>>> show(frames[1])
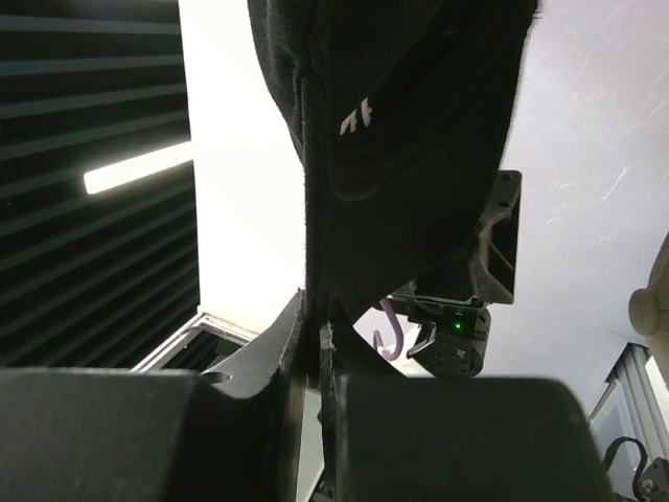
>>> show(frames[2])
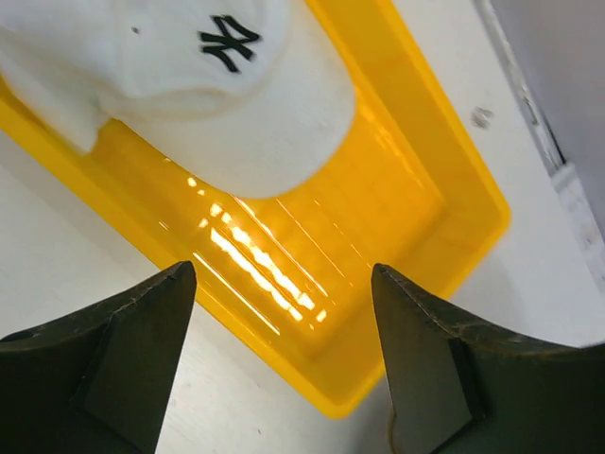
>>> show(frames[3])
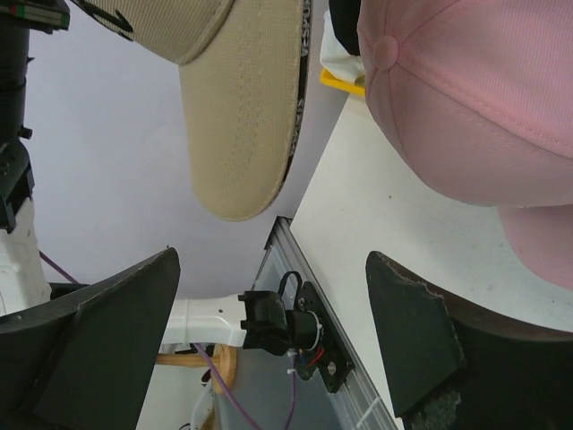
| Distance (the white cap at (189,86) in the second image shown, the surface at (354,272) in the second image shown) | 0.22 metres |
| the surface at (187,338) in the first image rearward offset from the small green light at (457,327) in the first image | 0.65 metres |
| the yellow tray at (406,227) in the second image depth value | 0.37 metres |
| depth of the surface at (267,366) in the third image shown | 0.77 metres |
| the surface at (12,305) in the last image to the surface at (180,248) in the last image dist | 0.43 metres |
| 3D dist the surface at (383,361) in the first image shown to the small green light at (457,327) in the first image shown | 0.32 metres |
